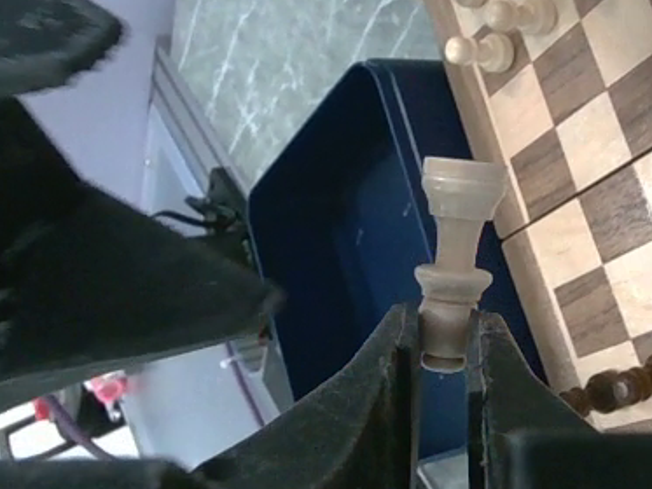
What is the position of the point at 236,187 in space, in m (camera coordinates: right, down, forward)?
(-0.071, -0.048, 0.664)

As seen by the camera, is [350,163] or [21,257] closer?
[21,257]

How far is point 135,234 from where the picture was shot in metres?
0.21

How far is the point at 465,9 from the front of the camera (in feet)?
1.09

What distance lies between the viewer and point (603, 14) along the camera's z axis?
26.1 centimetres

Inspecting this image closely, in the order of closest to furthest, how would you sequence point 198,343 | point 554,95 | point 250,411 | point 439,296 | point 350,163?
point 439,296 < point 198,343 < point 554,95 < point 350,163 < point 250,411

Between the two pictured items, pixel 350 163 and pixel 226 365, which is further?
pixel 226 365

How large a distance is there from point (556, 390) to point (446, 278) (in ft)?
0.61

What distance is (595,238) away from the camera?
0.28 m

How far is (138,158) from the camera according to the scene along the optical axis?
0.90 meters

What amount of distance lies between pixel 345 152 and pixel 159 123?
0.42 m

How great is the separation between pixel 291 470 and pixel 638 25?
228 millimetres

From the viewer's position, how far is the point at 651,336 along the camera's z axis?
0.26m

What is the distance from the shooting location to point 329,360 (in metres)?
0.48

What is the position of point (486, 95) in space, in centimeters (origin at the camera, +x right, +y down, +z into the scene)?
(7.1, -6.6, 32.6)

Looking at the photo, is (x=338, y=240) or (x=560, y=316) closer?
(x=560, y=316)

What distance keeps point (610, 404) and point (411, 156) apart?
5.33 inches

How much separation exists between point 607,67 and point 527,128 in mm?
50

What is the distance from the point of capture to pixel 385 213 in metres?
0.46

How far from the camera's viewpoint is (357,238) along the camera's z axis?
1.634 feet

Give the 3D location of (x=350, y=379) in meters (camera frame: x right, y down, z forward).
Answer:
(0.004, 0.019, 0.106)

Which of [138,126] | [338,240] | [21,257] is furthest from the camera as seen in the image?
[138,126]
